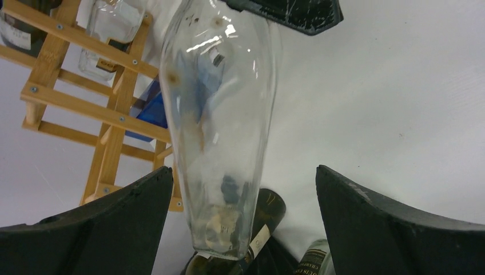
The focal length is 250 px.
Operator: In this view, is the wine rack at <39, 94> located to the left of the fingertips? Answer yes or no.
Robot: yes
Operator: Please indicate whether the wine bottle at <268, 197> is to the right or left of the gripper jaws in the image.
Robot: right
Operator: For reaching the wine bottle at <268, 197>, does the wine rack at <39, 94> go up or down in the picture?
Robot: down
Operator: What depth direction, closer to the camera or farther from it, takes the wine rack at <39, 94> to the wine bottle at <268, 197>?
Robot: farther
